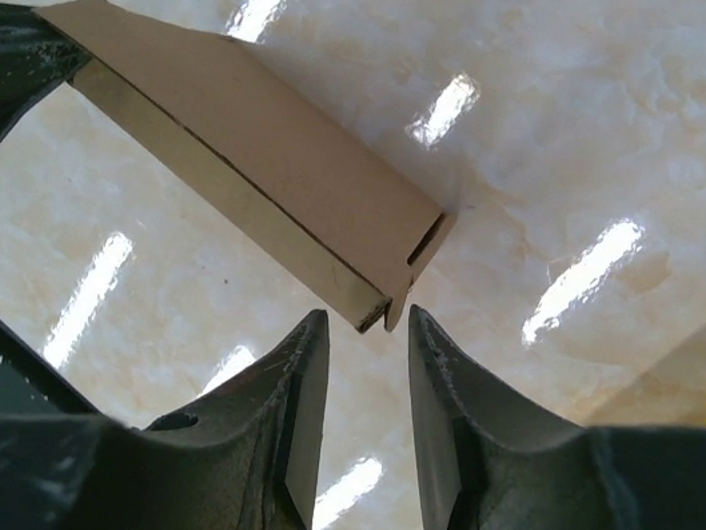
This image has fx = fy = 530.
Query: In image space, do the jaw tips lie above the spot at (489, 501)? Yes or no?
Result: yes
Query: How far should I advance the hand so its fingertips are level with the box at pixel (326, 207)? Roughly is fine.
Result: 3 cm
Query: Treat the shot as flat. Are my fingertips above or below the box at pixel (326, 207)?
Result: below
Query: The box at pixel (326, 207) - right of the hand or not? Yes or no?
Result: no
